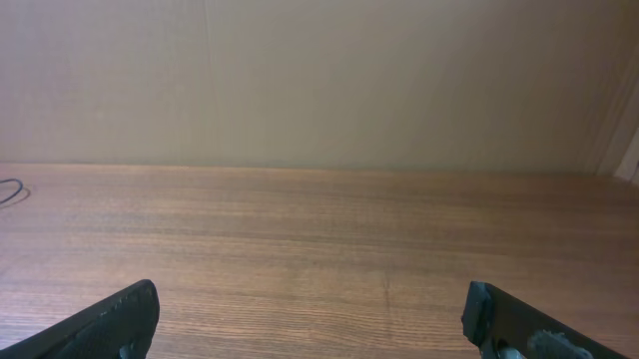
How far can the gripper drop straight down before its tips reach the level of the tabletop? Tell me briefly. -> The fingertips are 18.7 cm off the tabletop.
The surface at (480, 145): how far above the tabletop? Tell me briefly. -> Measured up from the tabletop, the surface at (480, 145) is at 4.8 cm.
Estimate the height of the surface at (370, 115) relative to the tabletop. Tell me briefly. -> Relative to the tabletop, the height of the surface at (370, 115) is 10.2 cm.
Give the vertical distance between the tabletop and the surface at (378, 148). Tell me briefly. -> Measured up from the tabletop, the surface at (378, 148) is at 3.9 cm.
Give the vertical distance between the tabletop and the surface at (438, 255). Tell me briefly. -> Relative to the tabletop, the height of the surface at (438, 255) is 0.0 cm.
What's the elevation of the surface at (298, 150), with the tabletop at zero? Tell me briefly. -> The surface at (298, 150) is 3.0 cm above the tabletop.
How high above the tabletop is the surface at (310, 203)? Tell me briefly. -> The surface at (310, 203) is 0.0 cm above the tabletop.
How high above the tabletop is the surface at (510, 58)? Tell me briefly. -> The surface at (510, 58) is 20.3 cm above the tabletop.
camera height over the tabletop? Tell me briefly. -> The camera is 26.0 cm above the tabletop.
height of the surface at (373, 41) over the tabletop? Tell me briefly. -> Relative to the tabletop, the height of the surface at (373, 41) is 22.9 cm.
